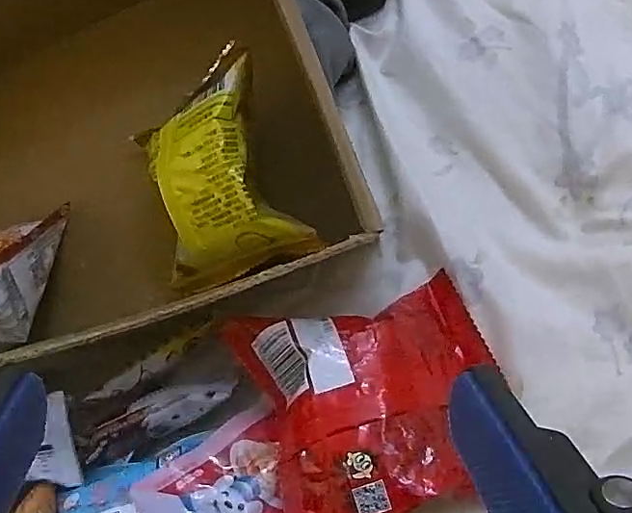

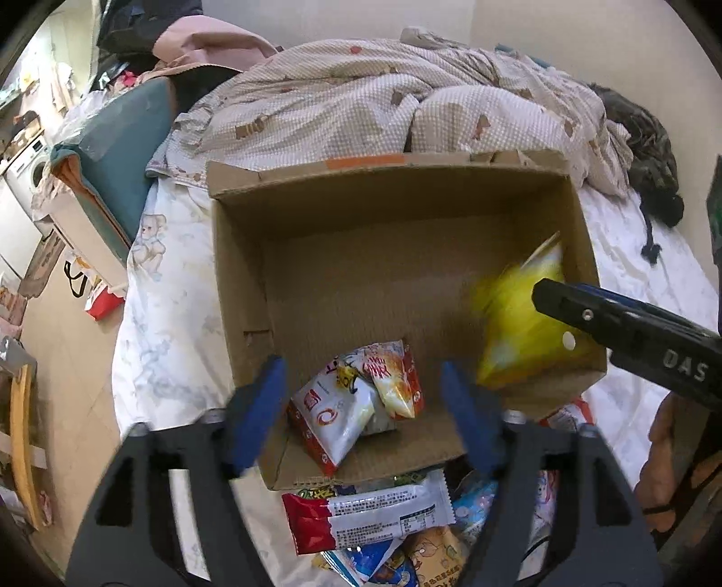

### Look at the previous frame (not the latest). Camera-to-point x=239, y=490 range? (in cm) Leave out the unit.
21.8

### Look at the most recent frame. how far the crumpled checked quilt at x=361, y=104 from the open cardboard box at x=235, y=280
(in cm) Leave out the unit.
37.8

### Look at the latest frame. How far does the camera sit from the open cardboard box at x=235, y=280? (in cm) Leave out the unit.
15.9

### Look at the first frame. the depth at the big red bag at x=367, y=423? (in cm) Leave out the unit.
20.0

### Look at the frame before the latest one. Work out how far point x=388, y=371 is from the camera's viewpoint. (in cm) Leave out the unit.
21.1

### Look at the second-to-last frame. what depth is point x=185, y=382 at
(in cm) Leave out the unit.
25.9

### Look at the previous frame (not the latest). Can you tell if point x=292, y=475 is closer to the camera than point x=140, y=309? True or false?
true

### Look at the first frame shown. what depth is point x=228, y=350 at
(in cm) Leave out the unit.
26.0

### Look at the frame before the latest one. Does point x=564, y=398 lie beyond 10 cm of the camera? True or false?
true

